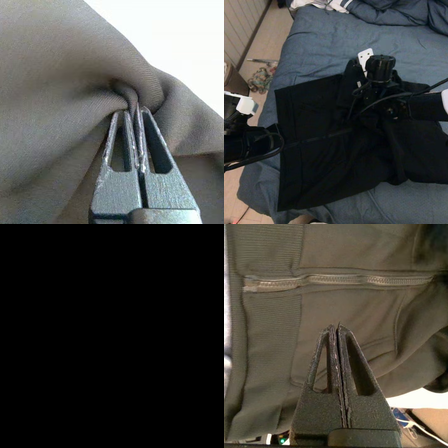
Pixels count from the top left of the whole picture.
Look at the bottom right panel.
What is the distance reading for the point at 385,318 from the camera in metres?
0.289

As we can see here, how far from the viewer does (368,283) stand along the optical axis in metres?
0.248

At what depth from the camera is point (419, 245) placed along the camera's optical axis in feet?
0.828

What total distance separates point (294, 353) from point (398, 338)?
16.1cm

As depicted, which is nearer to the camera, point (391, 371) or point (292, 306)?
point (292, 306)

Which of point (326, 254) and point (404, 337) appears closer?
point (326, 254)

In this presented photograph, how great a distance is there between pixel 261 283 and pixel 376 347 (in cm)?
18.3

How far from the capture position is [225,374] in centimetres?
21.2

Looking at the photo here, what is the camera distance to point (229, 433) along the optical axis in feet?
0.802

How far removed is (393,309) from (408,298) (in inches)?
1.07

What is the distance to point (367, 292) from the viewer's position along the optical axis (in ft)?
0.830

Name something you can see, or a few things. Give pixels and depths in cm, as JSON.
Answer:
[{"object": "ribbed hem", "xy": [263, 333], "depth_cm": 20.7}]

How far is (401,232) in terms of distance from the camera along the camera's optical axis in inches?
9.21

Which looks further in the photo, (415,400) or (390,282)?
(415,400)

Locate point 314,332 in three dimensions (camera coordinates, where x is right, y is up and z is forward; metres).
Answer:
(-0.026, 0.004, 0.236)

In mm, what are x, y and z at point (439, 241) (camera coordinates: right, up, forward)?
(118, 110, 247)

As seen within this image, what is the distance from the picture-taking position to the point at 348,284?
0.763 ft

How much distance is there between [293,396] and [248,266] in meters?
0.169
